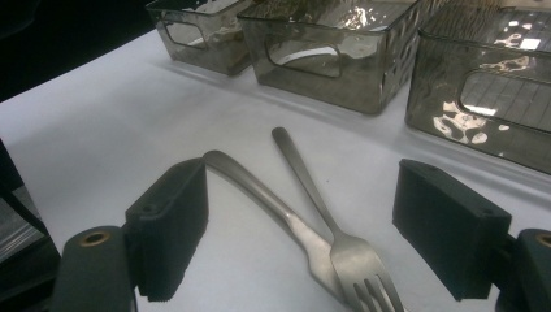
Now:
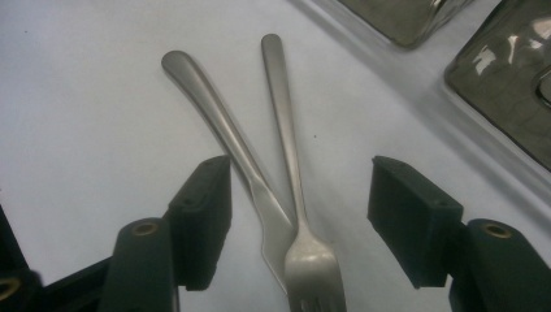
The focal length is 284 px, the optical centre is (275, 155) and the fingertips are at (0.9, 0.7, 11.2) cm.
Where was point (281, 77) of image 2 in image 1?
[291, 149]
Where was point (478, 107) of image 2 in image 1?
[437, 134]
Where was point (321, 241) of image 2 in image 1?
[358, 239]
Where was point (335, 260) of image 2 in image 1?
[376, 253]
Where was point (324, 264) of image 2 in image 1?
[367, 257]
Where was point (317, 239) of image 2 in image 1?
[354, 239]
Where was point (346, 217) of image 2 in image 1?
[371, 228]
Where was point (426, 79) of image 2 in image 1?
[395, 129]
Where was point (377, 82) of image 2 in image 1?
[361, 138]
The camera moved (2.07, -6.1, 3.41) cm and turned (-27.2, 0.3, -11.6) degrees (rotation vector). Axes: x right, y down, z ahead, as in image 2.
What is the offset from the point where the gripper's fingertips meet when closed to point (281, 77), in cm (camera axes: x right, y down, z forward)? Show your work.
Match in image 1: (291, 149)
Lens distortion: small
Without the rotation = (291, 149) rotated by (27.2, -0.3, 11.6) degrees = (308, 6)
Parallax in y = 6 − 77 = -71 px
Pixels from centre = 6 − 155 = -149 px
Depth = (focal length × move down − pixels from centre × move ahead) ÷ parallax = (284 × (-6.1) − (-149) × 3.41) ÷ (-71) = (-1732.4 − (-508.09)) ÷ (-71) = -1224.31 ÷ (-71) = 17.2 cm
Right of the camera = (x − centre x) × depth ÷ focal length = (281 − 275) × 17.2 ÷ 284 = 0.4 cm
Down from the camera = (y − centre y) × depth ÷ focal length = (77 − 155) × 17.2 ÷ 284 = -4.7 cm
From the fingertips = (right, down, depth) − fingertips = (0.4, -4.7, 17.2) − (0.9, 0.7, 11.2) = (-0.5, -5.4, 6.0) cm
Between the fingers? no
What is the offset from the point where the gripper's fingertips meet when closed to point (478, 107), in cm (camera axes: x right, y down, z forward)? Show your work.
Match in image 1: (437, 134)
Lens distortion: small
Without the rotation = (437, 134) rotated by (27.2, -0.3, 11.6) degrees = (472, 24)
Parallax in y = 24 − 107 = -83 px
Pixels from centre = 24 − 155 = -131 px
Depth = (focal length × move down − pixels from centre × move ahead) ÷ parallax = (284 × (-6.1) − (-131) × 3.41) ÷ (-83) = (-1732.4 − (-446.71)) ÷ (-83) = -1285.69 ÷ (-83) = 15.5 cm
Right of the camera ≈ 11.3 cm
Down from the camera ≈ -2.7 cm
From the fingertips = (right, down, depth) − fingertips = (11.3, -2.7, 15.5) − (0.9, 0.7, 11.2) = (10.4, -3.4, 4.3) cm
Between the fingers? no
